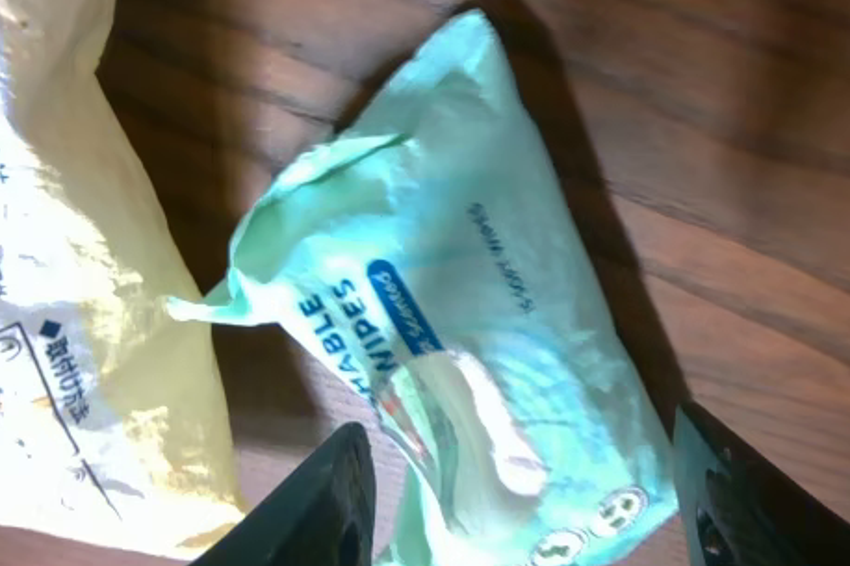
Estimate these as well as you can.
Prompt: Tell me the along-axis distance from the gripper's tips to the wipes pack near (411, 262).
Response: 0.019 m.

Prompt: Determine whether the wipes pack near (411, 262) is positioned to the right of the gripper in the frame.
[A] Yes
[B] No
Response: B

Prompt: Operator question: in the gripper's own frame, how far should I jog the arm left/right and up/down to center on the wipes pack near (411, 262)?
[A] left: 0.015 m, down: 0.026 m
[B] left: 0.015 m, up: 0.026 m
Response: B

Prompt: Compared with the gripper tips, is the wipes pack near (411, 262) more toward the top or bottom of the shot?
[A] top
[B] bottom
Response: A

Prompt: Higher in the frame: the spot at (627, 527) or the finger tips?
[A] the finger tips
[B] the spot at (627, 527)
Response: A

